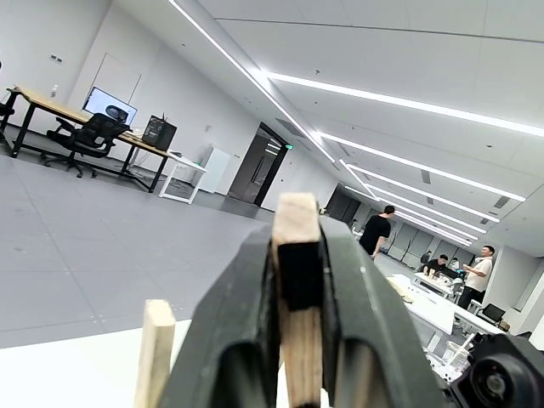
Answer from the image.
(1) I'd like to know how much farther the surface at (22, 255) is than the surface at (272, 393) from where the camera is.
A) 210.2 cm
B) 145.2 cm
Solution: B
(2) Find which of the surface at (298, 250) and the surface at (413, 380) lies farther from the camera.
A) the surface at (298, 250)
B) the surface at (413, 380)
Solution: A
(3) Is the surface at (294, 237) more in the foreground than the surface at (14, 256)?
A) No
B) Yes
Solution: B
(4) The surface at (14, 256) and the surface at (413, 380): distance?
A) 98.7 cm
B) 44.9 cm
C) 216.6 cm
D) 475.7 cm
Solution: C
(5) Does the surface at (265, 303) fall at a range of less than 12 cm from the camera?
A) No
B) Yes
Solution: B
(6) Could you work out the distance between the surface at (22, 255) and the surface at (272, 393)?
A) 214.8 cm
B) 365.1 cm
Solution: A
